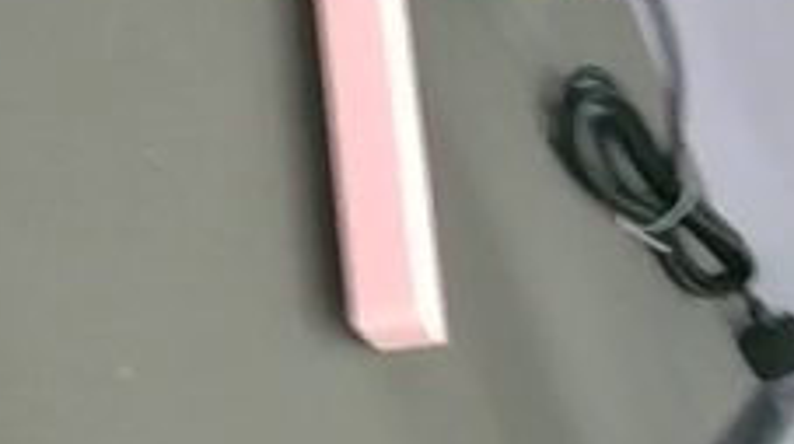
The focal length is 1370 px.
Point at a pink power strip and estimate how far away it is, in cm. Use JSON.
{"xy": [383, 190], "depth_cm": 50.2}
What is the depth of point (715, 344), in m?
0.77
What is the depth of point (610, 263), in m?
0.69
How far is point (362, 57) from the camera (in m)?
0.52
